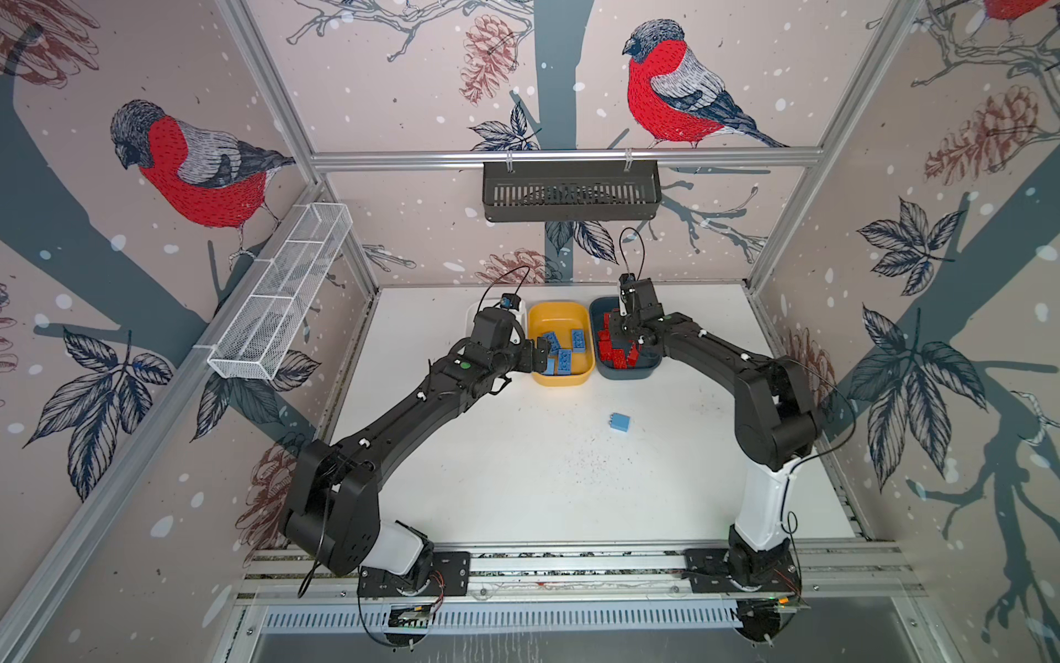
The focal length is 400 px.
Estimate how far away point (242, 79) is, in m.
0.77
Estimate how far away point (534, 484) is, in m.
0.86
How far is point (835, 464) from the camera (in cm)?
93.0
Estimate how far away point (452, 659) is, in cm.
66.9
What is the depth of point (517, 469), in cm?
88.4
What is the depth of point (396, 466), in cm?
48.7
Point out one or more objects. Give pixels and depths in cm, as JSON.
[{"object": "white wire mesh basket", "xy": [252, 346], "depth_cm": 70.7}, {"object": "black wire shelf basket", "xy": [540, 191], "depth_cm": 108.1}]
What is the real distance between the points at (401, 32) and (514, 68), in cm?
22.6
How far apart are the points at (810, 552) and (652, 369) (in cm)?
46.2
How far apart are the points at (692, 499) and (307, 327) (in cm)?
95.5
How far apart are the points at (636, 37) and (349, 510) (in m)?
0.93
